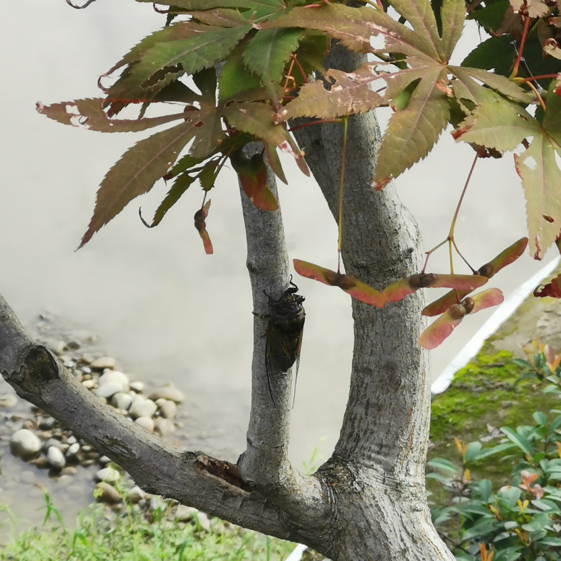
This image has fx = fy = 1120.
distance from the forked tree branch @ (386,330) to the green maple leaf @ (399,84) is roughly 0.283 m
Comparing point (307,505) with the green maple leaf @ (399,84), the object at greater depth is point (307,505).
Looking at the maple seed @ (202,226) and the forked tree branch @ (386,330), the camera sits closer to the maple seed.
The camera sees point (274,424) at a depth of 0.565 m.
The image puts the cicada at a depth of 0.536 m.
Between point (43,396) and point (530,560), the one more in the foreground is point (43,396).
